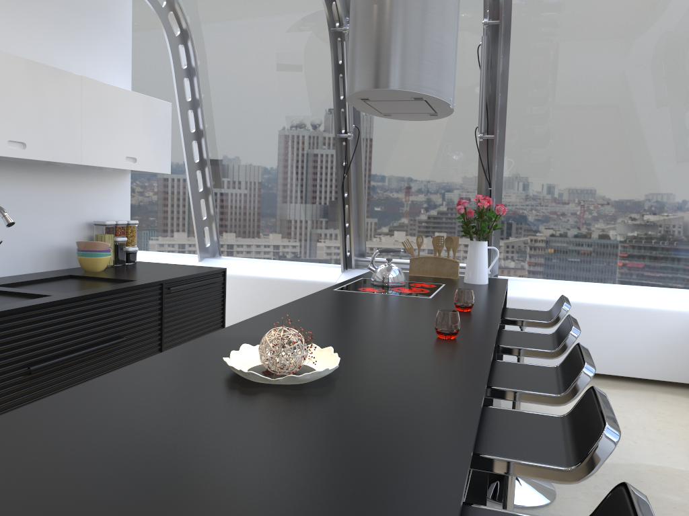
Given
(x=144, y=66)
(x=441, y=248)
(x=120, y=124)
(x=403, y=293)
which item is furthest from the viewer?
(x=144, y=66)

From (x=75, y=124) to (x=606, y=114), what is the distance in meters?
3.94

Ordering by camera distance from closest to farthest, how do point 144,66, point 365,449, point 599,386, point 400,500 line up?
point 400,500 < point 365,449 < point 599,386 < point 144,66

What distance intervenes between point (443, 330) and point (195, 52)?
4.42 metres

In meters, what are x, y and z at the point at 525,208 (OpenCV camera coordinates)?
(1.60, -0.44, 5.26)

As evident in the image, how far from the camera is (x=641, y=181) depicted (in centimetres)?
491

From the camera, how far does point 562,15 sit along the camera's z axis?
15.1 ft

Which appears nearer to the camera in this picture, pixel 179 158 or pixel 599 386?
pixel 599 386

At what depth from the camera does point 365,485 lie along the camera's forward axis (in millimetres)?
1058

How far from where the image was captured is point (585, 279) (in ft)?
17.5

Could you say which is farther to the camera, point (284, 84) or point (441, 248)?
point (284, 84)

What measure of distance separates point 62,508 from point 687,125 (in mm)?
5082

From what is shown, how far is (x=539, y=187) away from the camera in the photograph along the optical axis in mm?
5165

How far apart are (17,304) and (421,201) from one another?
12.1 ft

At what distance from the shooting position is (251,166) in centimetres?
589

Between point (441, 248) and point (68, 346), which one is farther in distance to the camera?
point (441, 248)

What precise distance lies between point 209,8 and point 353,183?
6.60 feet

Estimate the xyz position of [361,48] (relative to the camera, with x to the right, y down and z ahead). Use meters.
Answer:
(0.09, -1.09, 3.08)

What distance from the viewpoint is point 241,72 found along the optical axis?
5.58 metres

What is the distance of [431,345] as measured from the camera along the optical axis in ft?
7.08

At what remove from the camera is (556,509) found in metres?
2.73

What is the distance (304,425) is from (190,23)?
5033 millimetres

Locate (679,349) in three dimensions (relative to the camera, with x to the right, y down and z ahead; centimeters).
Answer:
(264, 72, 469)
